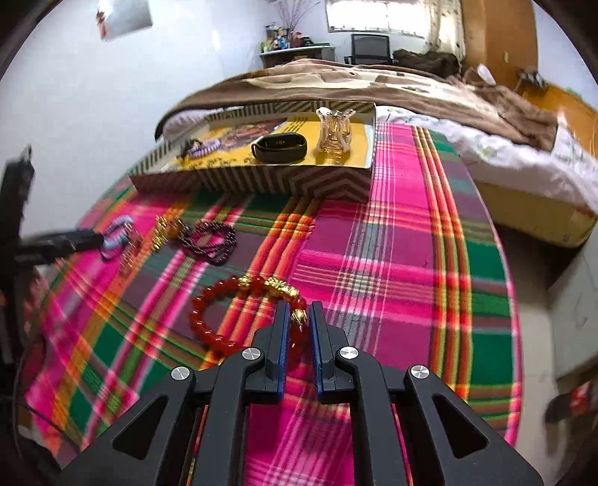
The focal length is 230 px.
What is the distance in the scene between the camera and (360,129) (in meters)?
0.30

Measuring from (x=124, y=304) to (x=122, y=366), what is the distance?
0.189 ft

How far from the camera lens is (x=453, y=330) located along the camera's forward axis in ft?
0.37

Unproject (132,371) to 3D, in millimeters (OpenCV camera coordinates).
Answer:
(-117, 86, 116)

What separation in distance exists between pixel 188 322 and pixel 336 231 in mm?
128

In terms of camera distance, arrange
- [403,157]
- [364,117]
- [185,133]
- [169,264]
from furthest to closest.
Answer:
[185,133] → [364,117] → [403,157] → [169,264]

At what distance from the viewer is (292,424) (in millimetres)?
93

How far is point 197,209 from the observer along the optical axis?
224 mm

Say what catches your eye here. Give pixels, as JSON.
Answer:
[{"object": "red bead bracelet", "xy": [209, 318]}]

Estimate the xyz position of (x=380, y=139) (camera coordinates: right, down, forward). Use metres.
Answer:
(0.115, -0.155, 0.279)

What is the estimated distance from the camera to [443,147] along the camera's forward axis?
25.8cm

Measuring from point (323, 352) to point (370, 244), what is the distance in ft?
0.35

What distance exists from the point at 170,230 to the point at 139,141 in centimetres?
149.9

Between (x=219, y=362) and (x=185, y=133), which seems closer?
(x=219, y=362)

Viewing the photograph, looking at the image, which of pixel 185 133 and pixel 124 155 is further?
pixel 124 155

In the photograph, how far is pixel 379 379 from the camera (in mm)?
61

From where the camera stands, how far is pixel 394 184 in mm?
208

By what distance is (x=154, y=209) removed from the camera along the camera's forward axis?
24.1 centimetres
